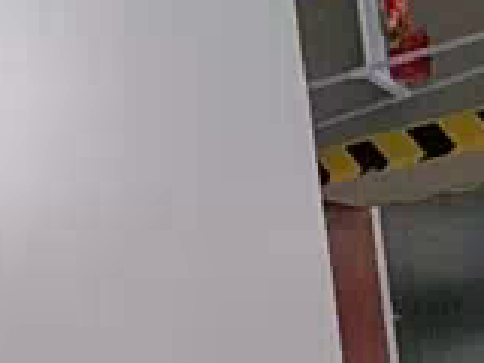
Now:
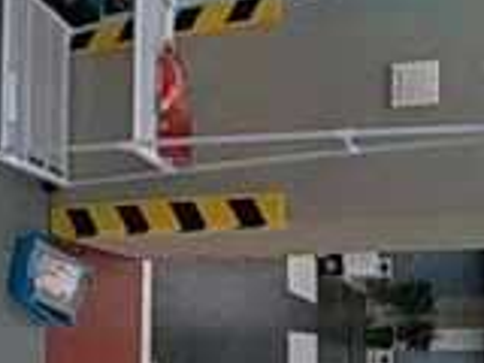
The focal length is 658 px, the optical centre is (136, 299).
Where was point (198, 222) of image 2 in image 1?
[444, 144]
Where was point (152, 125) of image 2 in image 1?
[382, 45]
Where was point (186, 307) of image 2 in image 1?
[420, 254]
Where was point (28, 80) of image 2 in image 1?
hidden
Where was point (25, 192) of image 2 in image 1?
hidden
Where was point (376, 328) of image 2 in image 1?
out of view
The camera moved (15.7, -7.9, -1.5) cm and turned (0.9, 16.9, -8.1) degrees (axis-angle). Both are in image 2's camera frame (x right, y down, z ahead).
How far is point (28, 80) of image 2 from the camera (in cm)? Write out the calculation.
Match in image 1: hidden, so can't triangulate
Estimated depth ~ 202.2 cm
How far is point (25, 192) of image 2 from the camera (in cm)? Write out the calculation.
Match in image 1: hidden, so can't triangulate
Estimated depth ~ 211.9 cm
